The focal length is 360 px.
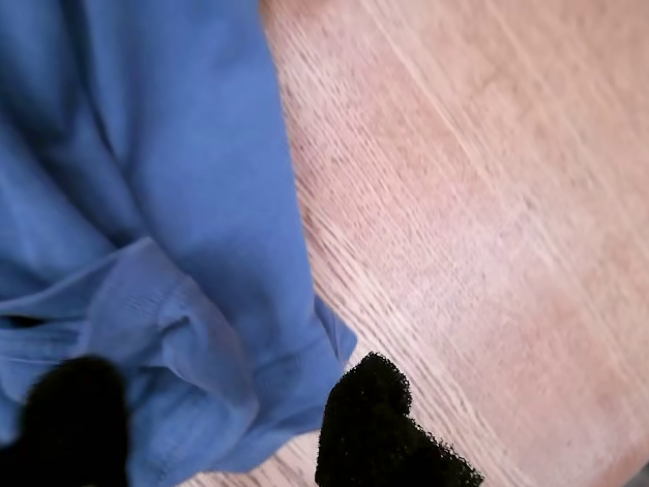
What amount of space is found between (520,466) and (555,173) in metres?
0.154

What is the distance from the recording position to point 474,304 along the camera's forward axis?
180 millimetres

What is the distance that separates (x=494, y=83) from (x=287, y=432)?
7.51 inches

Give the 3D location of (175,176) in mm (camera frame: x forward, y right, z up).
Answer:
(144, -59, 27)

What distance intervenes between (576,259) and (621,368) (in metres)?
0.067

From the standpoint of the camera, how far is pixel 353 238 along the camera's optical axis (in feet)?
0.561

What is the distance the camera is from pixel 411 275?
17.5cm

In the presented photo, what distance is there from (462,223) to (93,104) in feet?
0.540

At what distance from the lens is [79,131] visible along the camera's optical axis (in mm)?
137

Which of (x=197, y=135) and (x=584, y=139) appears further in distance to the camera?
(x=584, y=139)

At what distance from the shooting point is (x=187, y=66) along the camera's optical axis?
14.5 centimetres

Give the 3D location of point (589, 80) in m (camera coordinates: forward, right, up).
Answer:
(0.176, 0.130, 0.080)

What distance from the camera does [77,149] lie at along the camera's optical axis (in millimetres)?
138

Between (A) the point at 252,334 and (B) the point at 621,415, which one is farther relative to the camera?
(B) the point at 621,415

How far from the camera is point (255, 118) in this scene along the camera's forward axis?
0.493ft

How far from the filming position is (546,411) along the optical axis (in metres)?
0.189

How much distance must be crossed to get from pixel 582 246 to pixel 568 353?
56mm

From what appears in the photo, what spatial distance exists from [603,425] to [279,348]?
183mm

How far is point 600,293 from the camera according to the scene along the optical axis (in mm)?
187

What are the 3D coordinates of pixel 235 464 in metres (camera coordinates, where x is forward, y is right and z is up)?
(0.169, -0.041, -0.103)
